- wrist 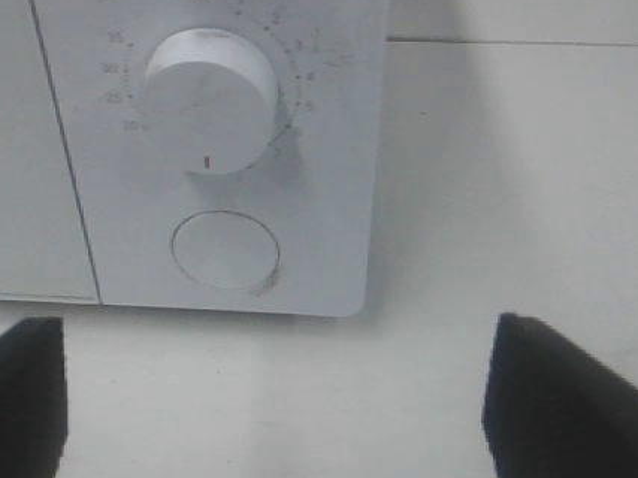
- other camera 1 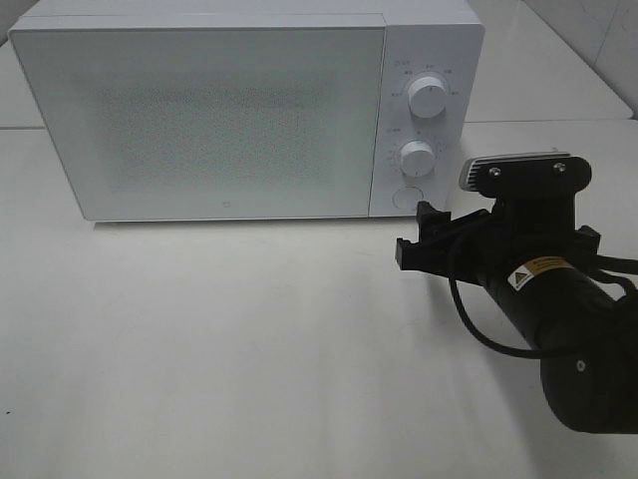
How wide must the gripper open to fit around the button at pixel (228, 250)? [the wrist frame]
roughly 3.6 centimetres
